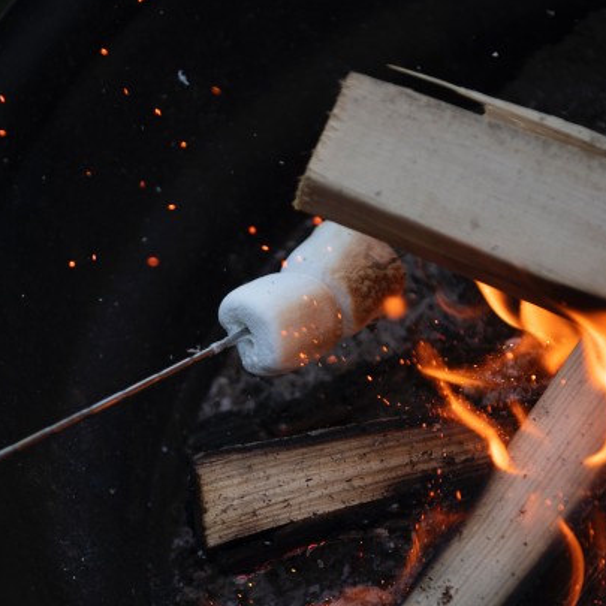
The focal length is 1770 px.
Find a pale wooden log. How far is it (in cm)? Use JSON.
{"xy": [325, 473], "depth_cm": 70.8}
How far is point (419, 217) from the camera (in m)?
0.606
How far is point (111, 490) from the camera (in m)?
0.723
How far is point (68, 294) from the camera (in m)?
0.710
